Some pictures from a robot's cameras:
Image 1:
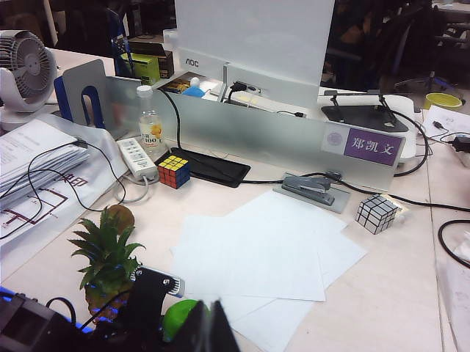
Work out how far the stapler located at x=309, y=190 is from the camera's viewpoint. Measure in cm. 85.4 centimeters.
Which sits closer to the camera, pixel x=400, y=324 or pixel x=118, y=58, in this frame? Pixel x=400, y=324.
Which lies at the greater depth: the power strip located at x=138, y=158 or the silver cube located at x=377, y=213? The power strip.
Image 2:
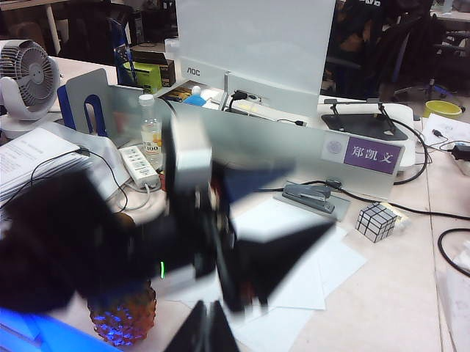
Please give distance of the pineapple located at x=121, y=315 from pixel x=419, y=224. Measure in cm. 69.4 centimeters.
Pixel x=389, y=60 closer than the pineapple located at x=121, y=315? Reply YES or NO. NO.
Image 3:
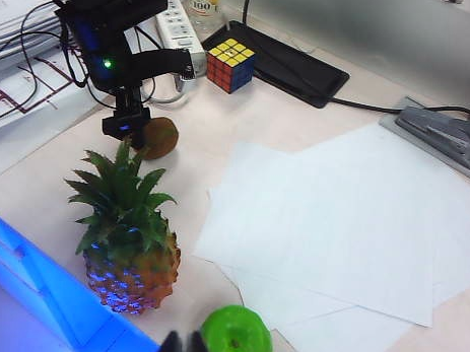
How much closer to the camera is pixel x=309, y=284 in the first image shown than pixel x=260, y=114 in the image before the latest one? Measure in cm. 40.9 centimeters.
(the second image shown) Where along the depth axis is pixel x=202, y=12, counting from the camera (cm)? 104.1 centimeters.
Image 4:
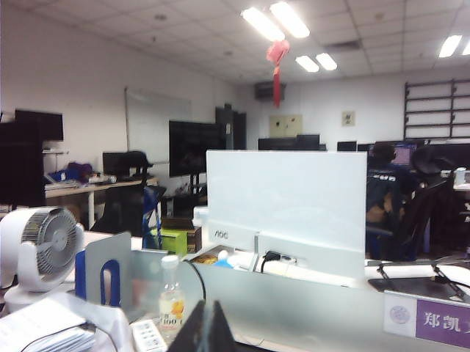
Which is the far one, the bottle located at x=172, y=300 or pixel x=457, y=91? Pixel x=457, y=91.
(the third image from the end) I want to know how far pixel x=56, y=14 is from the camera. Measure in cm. 383.5 centimeters.
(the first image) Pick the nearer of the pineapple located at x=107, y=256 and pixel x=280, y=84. The pineapple located at x=107, y=256.
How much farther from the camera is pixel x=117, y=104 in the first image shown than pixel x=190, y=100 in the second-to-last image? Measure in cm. 32.1 centimeters.
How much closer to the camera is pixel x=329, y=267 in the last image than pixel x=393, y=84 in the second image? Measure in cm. 262.7 centimeters.
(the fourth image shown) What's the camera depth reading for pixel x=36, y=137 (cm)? 135.4 centimeters.
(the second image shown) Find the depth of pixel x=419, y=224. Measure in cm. 81.5 centimeters.
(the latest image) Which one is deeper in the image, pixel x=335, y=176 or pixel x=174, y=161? Pixel x=174, y=161.
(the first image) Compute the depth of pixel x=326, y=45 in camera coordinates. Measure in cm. 86.7 centimeters.
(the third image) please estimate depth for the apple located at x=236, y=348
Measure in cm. 47.1 centimeters.
